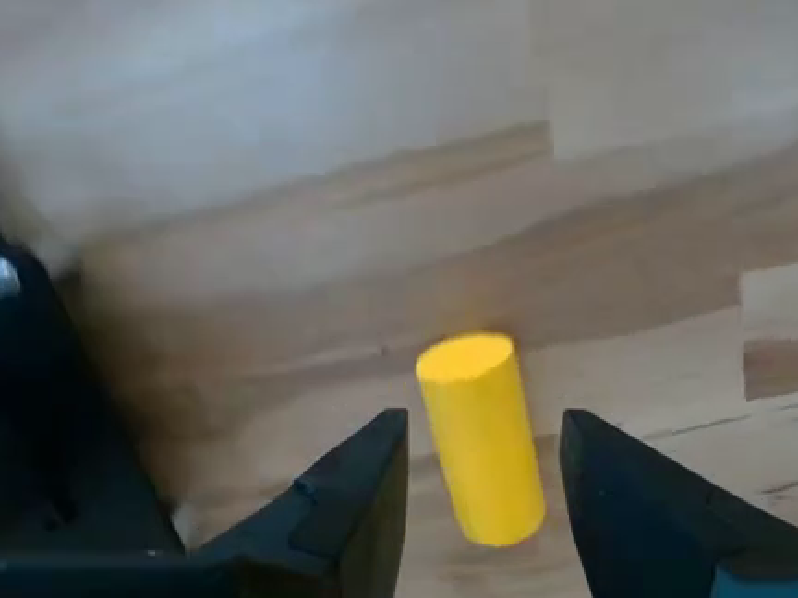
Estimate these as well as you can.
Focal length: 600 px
<question>I need the width of the yellow cylinder block. [millimeters] Answer in JSON.</question>
<answer>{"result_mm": 30}</answer>
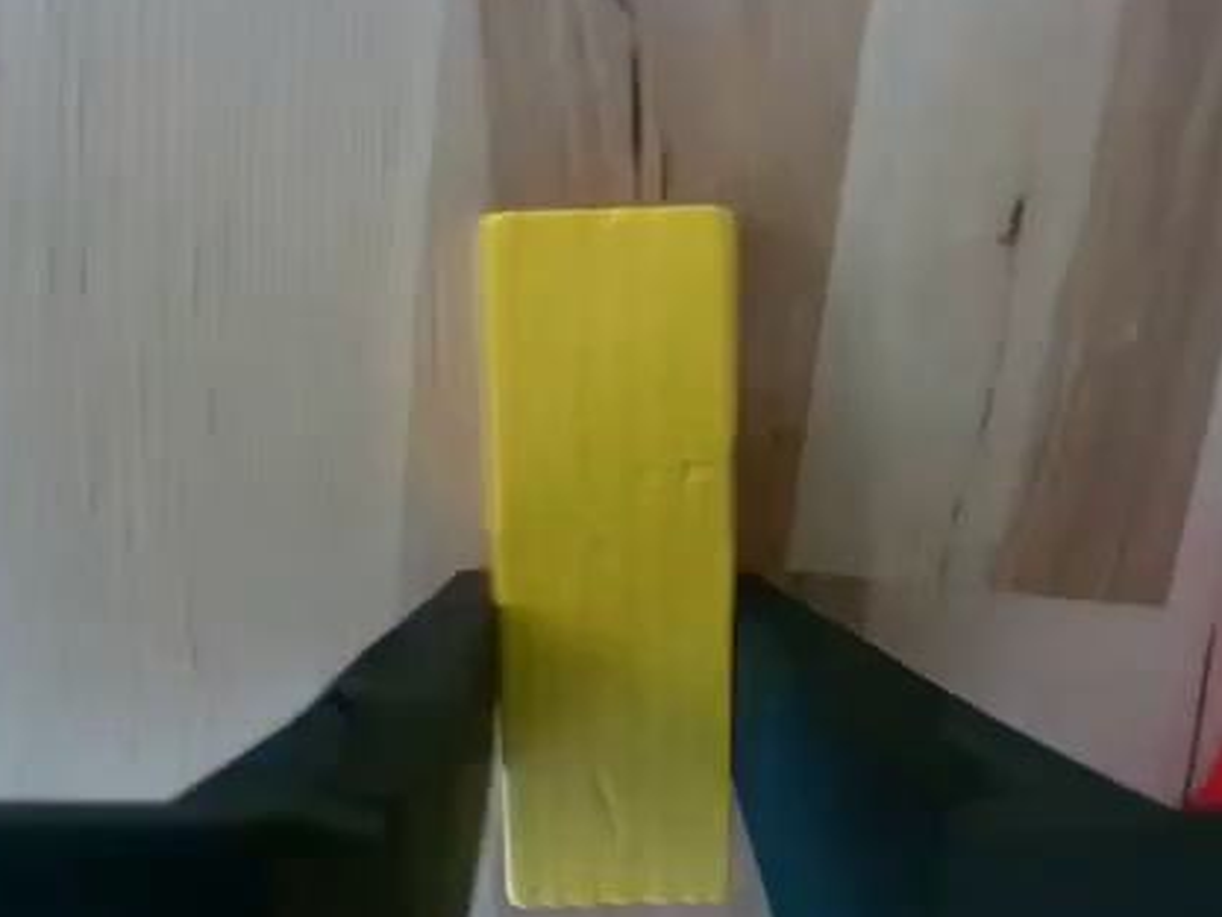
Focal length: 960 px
<question>I need the width of the yellow bar. [millimeters] Answer in JSON.</question>
<answer>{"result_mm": 25}</answer>
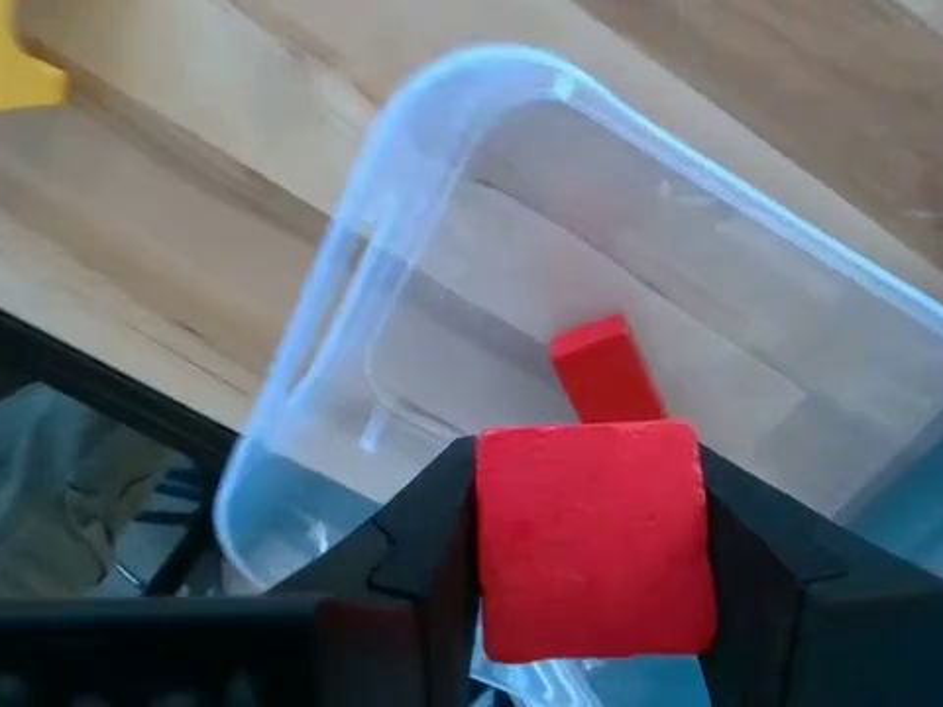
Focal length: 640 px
<question>I need the width of the red block. [millimeters] Answer in JSON.</question>
<answer>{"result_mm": 30}</answer>
